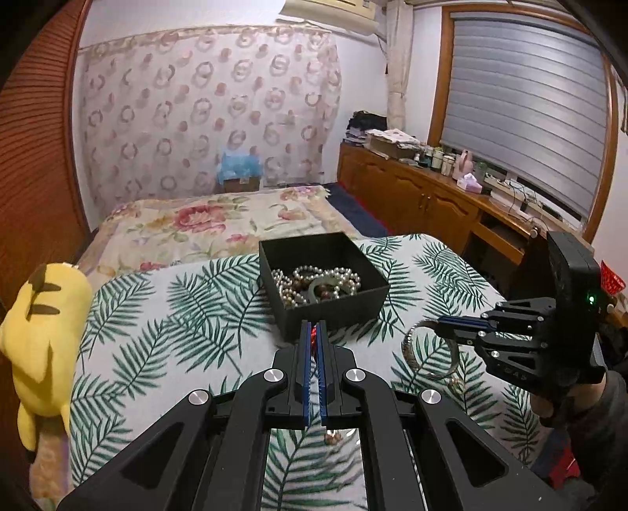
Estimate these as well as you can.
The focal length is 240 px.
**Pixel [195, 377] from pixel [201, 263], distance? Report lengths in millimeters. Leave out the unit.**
189

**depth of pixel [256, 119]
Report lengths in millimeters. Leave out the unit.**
1722

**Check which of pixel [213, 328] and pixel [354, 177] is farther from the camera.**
pixel [354, 177]

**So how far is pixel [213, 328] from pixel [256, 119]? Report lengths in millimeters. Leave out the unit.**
2003

